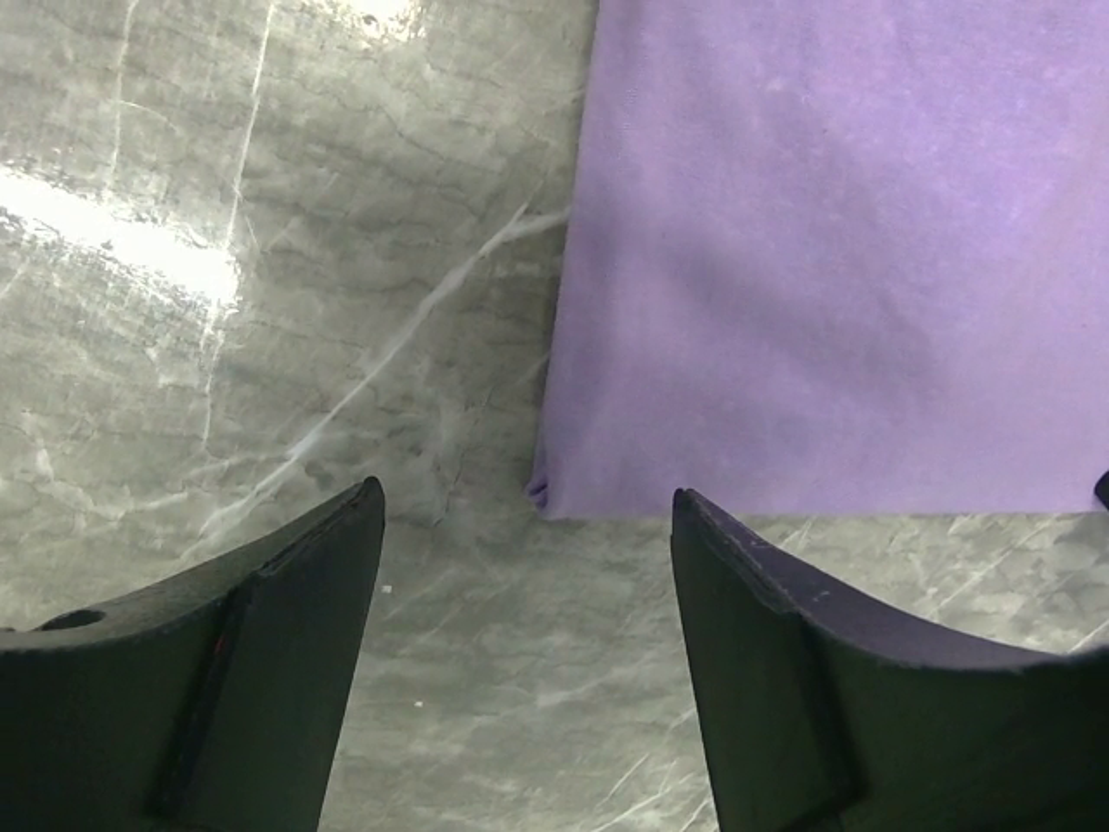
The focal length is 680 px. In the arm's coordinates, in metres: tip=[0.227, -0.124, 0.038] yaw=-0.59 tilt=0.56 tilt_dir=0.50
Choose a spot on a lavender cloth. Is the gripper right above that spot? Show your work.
Lavender cloth: pixel (834, 302)
Going straight down, the gripper lands at: (497, 444)
Gap right in the picture ≈ 0.090 m
Gap up in the picture ≈ 0.035 m
Picture right, in the arm's axes = (cos(yaw), sin(yaw)) = (cos(-0.59), sin(-0.59)) = (0.831, -0.556)
Picture up, in the arm's axes = (-sin(yaw), cos(yaw)) = (0.556, 0.831)
Move = gap right * picture right + gap up * picture up = 0.090 * (0.831, -0.556) + 0.035 * (0.556, 0.831) = (0.094, -0.021) m
New position = tip + move = (0.227, -0.124) + (0.094, -0.021) = (0.321, -0.145) m
Length of the move = sqrt(0.094^2 + (-0.021)^2) = 0.096 m
Lined up (within 0.02 m)? 0.096 >= 0.02, so no
